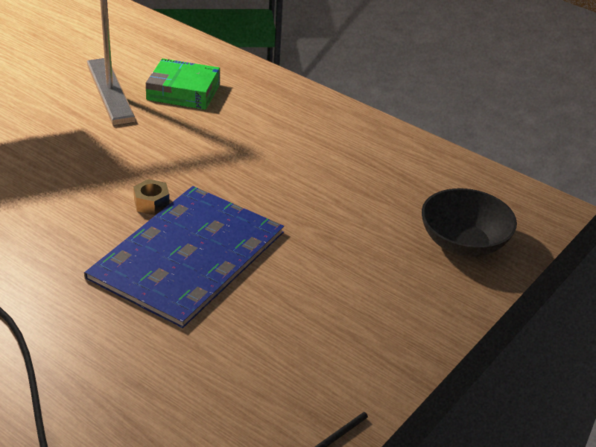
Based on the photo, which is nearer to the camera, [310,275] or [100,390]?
[100,390]

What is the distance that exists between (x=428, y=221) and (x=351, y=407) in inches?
11.11

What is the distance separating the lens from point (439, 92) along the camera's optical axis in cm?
308.7

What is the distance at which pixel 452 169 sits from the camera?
4.131 feet

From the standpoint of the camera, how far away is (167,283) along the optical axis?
3.442ft

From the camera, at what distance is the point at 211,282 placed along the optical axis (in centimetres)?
105.4

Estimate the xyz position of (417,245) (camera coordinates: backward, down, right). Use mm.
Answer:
(-1137, 25, 137)

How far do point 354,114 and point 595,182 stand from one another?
1593mm

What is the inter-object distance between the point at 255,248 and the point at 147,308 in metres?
0.143

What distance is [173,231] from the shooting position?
111.7 centimetres

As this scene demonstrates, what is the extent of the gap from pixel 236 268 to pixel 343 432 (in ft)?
0.792

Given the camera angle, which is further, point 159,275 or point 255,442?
point 159,275

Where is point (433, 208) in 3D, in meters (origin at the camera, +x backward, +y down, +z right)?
(-1.154, -0.018, 0.157)

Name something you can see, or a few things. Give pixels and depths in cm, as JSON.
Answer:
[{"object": "bowl", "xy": [468, 221], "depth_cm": 116.7}, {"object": "box", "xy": [183, 83], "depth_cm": 133.2}]

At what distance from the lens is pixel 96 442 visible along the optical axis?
893 mm

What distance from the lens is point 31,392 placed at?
0.928 metres

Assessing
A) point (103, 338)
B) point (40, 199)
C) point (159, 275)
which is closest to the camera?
point (103, 338)

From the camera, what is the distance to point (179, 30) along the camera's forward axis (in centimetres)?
150.6
